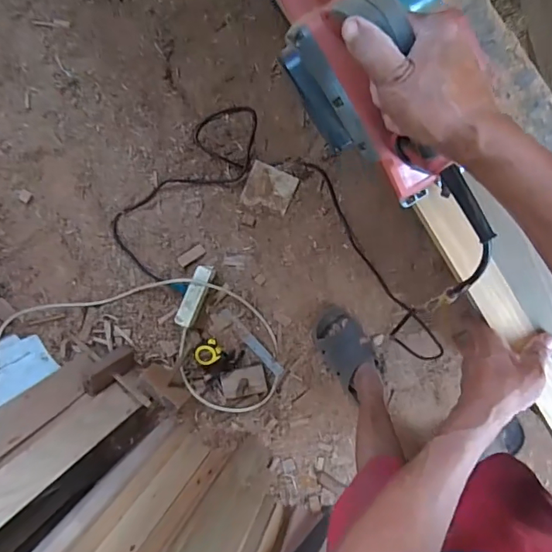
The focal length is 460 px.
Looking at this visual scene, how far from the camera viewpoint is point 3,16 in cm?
118.5

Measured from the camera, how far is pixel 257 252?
1189 mm

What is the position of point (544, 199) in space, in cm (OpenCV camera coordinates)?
(17.1, -4.9, 28.6)

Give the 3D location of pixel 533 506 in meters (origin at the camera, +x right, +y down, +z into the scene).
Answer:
(0.365, 0.325, 0.656)

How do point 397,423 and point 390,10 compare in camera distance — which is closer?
point 390,10

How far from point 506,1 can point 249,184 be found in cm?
66.7

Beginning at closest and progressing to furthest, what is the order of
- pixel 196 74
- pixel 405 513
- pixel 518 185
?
pixel 518 185, pixel 405 513, pixel 196 74

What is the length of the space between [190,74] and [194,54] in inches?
1.88

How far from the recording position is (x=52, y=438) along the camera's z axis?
3.531 ft

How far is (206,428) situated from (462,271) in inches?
37.91

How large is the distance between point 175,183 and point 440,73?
96.3 cm

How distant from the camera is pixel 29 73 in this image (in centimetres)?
119.8

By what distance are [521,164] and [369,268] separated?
0.87m

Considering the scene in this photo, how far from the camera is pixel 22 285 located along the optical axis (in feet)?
4.23

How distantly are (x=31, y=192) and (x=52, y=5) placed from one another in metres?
0.49

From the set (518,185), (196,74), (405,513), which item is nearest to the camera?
(518,185)

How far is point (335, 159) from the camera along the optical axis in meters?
1.10

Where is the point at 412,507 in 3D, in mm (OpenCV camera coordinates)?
(121, 205, 414)

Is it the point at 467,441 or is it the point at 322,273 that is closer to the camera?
the point at 467,441

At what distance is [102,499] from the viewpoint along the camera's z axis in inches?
41.23

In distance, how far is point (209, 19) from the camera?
112.3 centimetres

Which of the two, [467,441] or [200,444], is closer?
[467,441]

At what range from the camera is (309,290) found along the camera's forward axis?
1.20 metres
